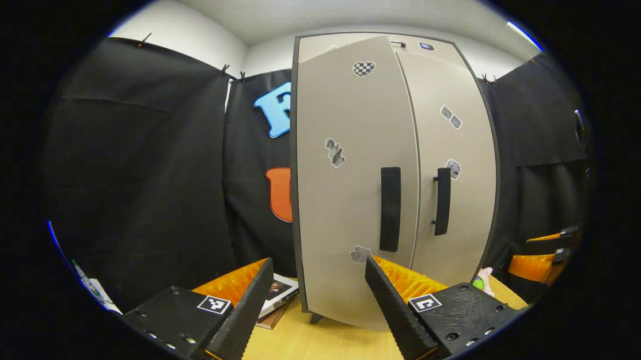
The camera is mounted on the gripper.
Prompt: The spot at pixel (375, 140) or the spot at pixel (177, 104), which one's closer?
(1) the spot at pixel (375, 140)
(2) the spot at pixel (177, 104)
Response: 1

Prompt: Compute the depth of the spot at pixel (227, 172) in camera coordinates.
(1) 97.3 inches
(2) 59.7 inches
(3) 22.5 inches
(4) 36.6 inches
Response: 4

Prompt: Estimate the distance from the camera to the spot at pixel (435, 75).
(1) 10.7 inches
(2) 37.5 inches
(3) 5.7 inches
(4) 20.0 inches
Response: 1

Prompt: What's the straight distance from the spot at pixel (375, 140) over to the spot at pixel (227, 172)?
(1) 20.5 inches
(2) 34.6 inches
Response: 2

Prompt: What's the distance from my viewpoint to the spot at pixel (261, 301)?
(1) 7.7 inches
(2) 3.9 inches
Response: 2

